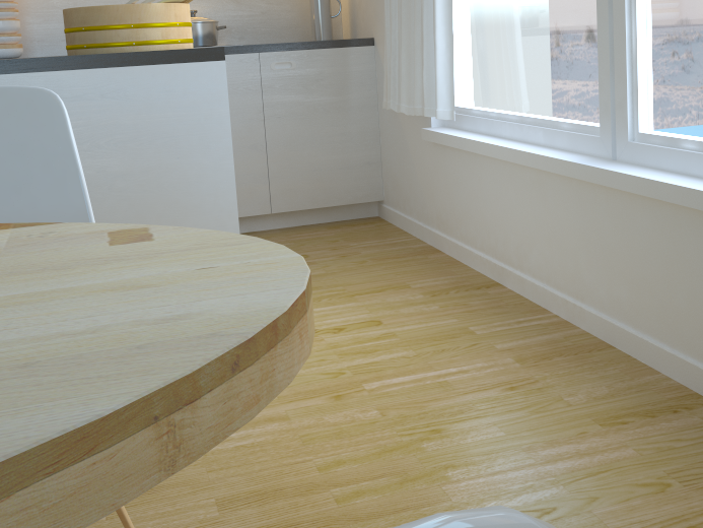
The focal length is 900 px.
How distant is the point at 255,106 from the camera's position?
14.5 ft

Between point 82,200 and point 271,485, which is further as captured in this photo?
point 271,485

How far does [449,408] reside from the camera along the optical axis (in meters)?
2.35

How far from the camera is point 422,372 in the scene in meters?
2.61

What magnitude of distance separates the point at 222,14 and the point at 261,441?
10.5 ft

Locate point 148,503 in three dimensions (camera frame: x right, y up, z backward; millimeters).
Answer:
(-429, -503, -2007)

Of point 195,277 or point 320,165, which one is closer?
point 195,277

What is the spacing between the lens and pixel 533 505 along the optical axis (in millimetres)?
1864

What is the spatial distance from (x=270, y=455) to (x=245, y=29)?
128 inches

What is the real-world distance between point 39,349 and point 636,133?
2151 mm

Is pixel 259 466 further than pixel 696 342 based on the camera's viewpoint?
No

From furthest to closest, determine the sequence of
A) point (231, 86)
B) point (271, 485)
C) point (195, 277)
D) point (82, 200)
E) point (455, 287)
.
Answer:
1. point (231, 86)
2. point (455, 287)
3. point (271, 485)
4. point (82, 200)
5. point (195, 277)

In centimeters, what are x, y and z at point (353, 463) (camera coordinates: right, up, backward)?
(1, -45, -210)

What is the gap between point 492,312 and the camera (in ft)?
10.1

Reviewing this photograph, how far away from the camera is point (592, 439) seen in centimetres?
212

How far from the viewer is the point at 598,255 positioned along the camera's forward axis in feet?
8.88

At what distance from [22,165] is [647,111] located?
5.49 ft

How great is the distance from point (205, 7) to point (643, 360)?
3254 millimetres

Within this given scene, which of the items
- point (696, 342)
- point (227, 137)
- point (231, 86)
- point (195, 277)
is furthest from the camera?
point (231, 86)

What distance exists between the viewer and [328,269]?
3804 mm

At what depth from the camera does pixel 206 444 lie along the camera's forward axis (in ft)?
2.23

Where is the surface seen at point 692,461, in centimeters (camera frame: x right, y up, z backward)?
(74, -43, -198)

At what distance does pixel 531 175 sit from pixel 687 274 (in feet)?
2.84
